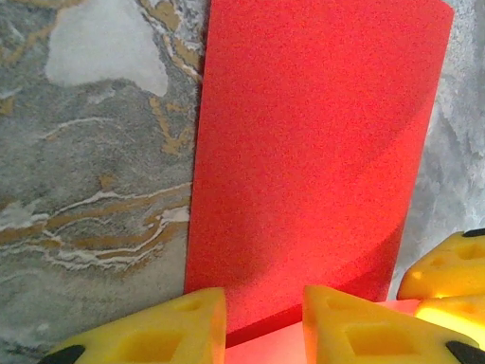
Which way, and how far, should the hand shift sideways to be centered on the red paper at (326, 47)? Right by 0.017 m
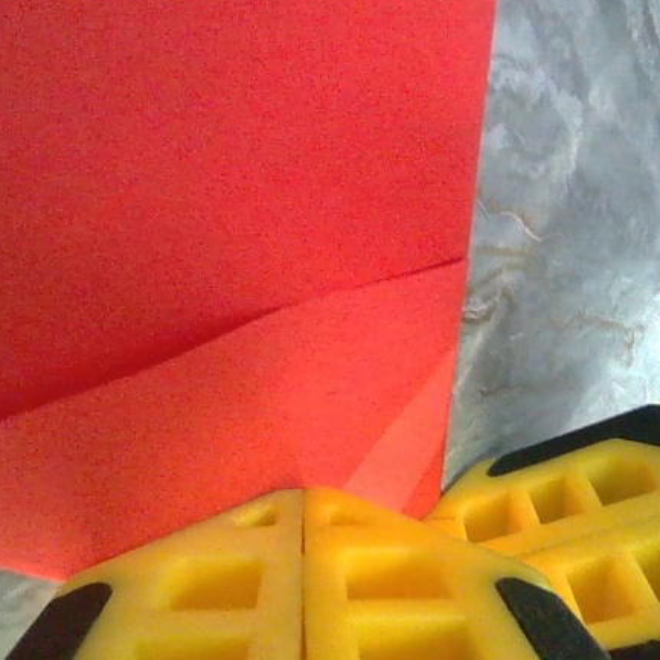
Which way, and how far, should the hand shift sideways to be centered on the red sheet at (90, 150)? Left by 0.022 m
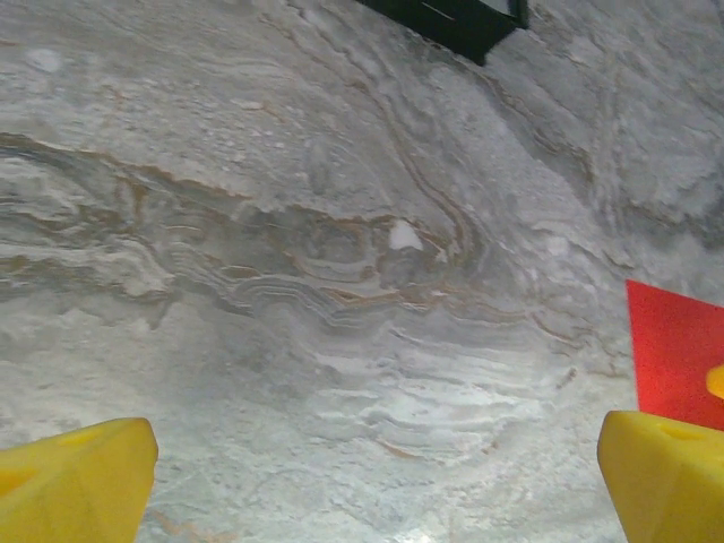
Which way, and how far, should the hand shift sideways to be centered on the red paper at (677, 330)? Right by 0.258 m
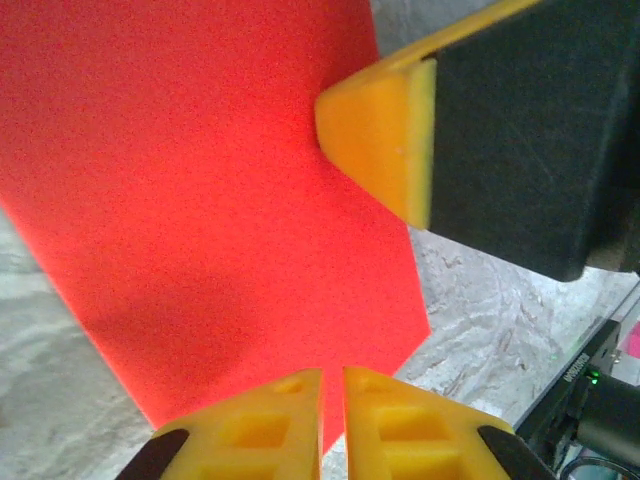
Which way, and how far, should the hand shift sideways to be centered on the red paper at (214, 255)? Left by 0.028 m
